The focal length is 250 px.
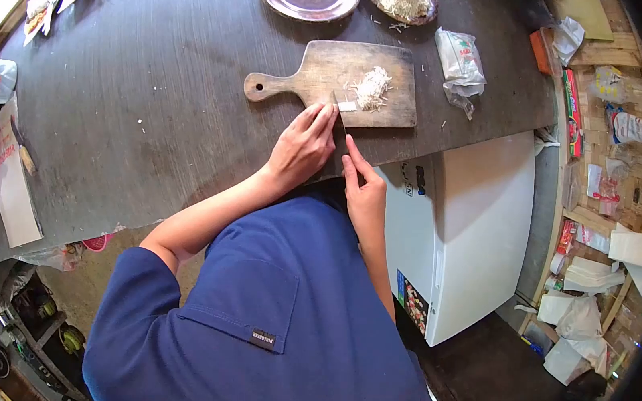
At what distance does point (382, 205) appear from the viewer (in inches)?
15.49

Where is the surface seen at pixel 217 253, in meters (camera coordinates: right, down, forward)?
(-0.147, 0.079, 0.329)

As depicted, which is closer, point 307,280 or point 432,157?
point 307,280

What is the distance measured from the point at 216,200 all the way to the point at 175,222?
3.04 inches

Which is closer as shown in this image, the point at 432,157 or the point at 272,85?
the point at 272,85

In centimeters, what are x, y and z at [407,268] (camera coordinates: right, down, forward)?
(37.1, 28.9, 97.9)

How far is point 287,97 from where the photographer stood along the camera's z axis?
403 mm

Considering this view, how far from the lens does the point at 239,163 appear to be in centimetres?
41.6

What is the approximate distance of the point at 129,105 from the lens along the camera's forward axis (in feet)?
1.115

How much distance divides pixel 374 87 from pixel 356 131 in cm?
9.0

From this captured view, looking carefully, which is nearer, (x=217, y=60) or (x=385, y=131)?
(x=217, y=60)

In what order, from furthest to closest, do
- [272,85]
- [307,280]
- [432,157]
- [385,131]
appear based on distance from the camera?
[432,157]
[385,131]
[272,85]
[307,280]

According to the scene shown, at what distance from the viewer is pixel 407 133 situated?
463 mm

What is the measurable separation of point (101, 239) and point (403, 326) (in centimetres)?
180.4

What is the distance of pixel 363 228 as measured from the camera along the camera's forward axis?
1.250 ft

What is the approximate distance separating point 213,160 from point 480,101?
616 millimetres

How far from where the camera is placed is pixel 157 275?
0.791ft

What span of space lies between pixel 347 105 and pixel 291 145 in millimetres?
132

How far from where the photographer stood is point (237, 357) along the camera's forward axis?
0.514ft

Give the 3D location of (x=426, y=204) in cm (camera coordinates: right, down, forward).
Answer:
(33.9, 1.5, 74.1)

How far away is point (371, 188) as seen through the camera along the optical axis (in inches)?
14.91

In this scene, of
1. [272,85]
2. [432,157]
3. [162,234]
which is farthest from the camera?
[432,157]

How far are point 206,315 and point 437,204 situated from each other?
67.4 centimetres
